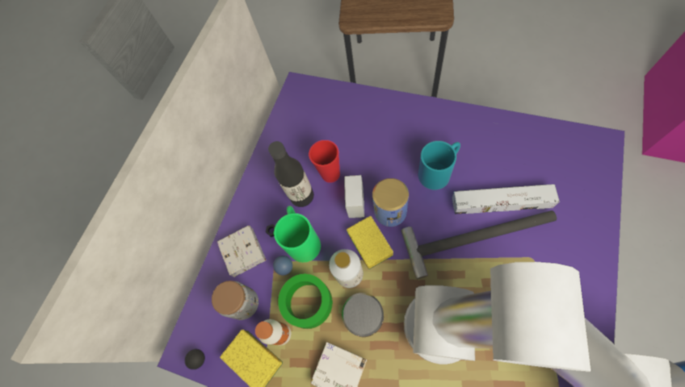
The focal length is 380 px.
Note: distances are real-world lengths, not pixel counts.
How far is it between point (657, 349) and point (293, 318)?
53.15 inches

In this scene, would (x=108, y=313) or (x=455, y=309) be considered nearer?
(x=455, y=309)

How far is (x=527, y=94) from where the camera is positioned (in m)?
1.79

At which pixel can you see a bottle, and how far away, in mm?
(346, 268), 722 mm

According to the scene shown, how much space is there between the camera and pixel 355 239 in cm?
83.3

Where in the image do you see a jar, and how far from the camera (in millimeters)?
(234, 300), 747 millimeters

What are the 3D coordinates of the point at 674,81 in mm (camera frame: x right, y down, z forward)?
(1305, -442, 1493)

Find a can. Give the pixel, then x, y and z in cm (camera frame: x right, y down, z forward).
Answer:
(390, 201), at (9.8, 1.7, 77.5)

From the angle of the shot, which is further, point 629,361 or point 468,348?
point 468,348

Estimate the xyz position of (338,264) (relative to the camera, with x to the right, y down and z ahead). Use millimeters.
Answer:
(-8, 134, 715)

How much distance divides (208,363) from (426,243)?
1.721 ft

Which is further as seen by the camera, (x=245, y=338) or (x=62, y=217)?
(x=62, y=217)

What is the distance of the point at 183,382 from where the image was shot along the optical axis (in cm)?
145.6

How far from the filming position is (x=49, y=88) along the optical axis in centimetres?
216.3

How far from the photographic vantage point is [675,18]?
1864 mm

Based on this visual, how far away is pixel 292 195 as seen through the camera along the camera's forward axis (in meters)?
0.85

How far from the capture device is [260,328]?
0.69 meters

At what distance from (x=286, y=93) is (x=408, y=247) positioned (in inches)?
21.47

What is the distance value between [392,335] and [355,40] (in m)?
1.69

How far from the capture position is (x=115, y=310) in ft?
2.42
